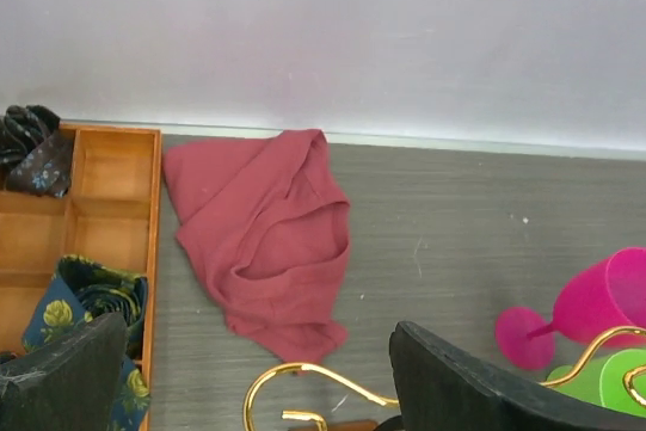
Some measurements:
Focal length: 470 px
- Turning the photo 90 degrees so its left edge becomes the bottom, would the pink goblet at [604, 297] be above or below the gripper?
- above
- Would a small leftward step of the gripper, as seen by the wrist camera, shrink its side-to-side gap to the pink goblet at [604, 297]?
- no
